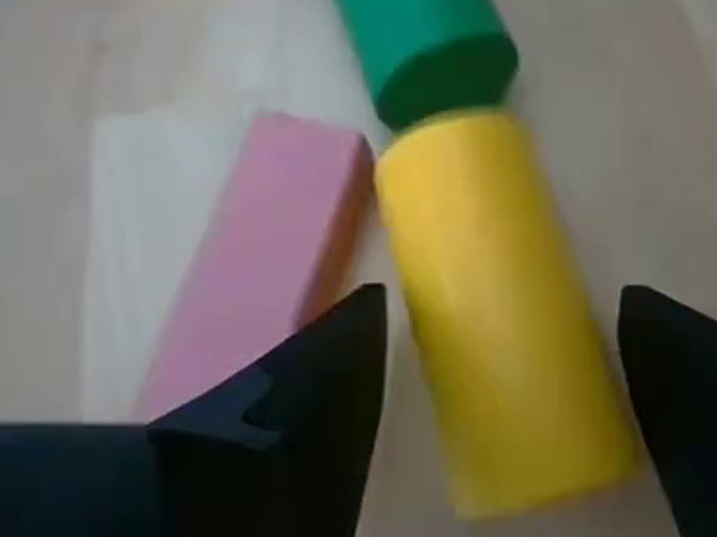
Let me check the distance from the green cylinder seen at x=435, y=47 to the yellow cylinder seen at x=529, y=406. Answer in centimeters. 6.2 cm
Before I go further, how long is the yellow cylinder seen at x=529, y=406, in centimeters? 6.0 cm
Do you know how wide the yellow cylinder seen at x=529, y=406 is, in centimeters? 2.8 cm
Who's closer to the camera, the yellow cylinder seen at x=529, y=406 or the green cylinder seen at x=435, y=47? the yellow cylinder
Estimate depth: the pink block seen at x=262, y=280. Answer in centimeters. 11.0 cm
